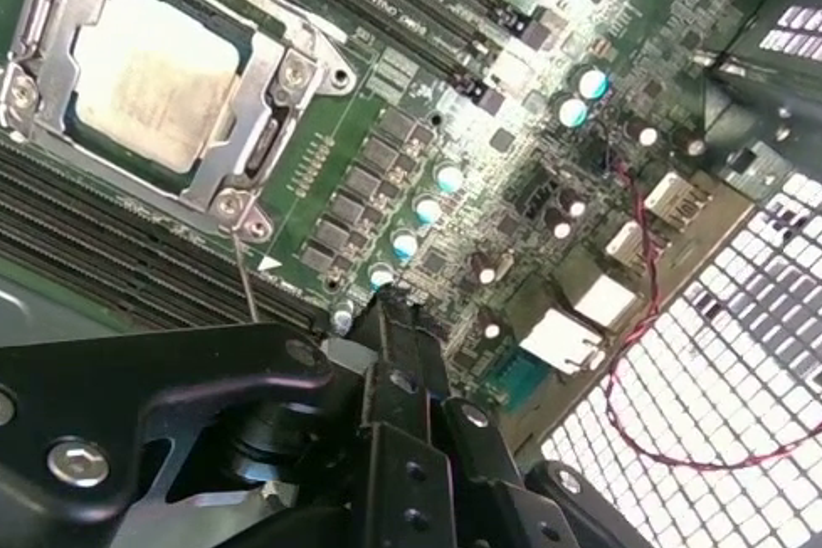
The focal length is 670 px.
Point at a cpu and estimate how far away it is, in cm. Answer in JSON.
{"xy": [160, 73], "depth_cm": 19.4}
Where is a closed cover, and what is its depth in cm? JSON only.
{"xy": [256, 138], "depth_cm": 20.6}
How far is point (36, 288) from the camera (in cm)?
23.9
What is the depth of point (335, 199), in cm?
21.8
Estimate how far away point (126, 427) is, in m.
0.077
